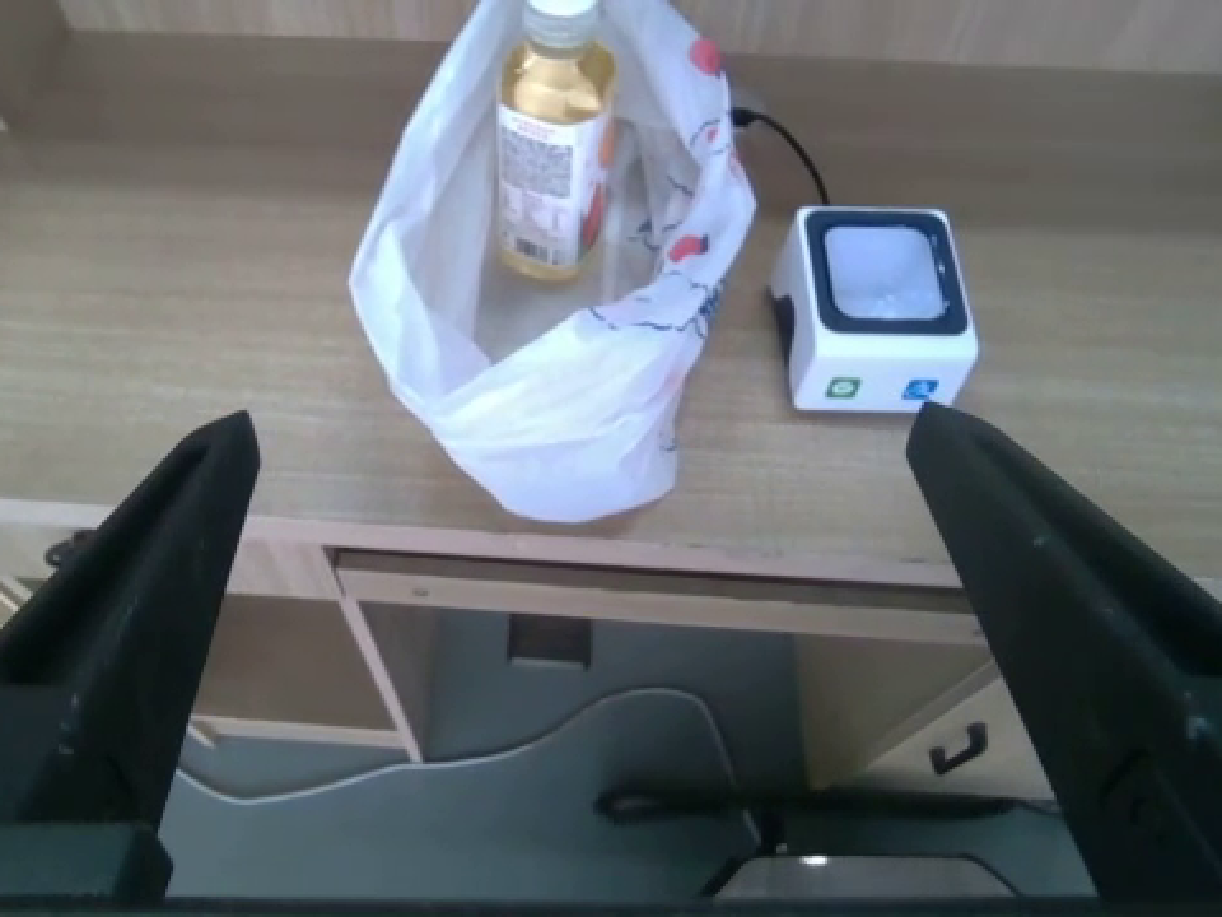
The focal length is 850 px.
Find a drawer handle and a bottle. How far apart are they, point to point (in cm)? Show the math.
Drawer handle: pixel (945, 762), depth ≈ 83.2 cm
Bottle: pixel (556, 103), depth ≈ 46.0 cm
Gap across the image ≈ 63.9 cm
Depth gap = 83.2 - 46.0 = 37.2 cm
Straight-line distance = sqrt(gap across the image^2 + depth gap^2) = sqrt(63.9^2 + 37.2^2) = 73.9 cm
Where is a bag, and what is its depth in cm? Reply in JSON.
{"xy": [538, 370], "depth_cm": 39.2}
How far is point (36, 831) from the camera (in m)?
0.067
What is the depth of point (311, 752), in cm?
111.2
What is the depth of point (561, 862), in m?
1.036
